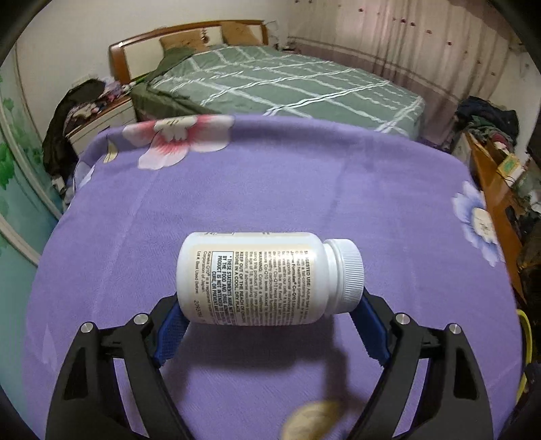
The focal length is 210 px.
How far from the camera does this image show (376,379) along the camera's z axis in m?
0.093

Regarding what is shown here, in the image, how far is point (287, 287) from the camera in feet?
0.258

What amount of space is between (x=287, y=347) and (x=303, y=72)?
61.43 inches

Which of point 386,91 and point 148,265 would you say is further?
point 386,91

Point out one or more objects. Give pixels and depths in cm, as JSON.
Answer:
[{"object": "green checked cover", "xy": [283, 84], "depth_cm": 91.3}, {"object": "white pill bottle", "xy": [266, 277], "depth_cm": 7.9}, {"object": "purple flowered blanket", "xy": [237, 189], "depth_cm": 18.6}]

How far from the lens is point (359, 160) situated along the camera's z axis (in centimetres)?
21.5

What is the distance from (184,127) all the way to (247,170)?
108 millimetres

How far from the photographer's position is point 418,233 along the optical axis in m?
0.163

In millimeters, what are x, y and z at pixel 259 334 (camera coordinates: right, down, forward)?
(-6, 68, 115)

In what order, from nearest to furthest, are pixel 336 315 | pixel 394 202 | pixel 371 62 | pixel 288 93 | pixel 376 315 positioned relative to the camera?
1. pixel 376 315
2. pixel 336 315
3. pixel 394 202
4. pixel 288 93
5. pixel 371 62

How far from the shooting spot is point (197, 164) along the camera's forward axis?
207 mm

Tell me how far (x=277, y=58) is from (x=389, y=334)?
220.1 cm

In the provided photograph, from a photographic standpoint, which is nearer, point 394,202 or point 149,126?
point 394,202

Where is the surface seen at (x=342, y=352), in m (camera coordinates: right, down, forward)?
(0.047, 0.082, 0.107)

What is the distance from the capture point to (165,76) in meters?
1.104

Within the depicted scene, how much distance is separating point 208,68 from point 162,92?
20.03 inches

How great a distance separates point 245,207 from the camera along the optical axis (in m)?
0.174

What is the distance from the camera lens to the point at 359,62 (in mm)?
1898
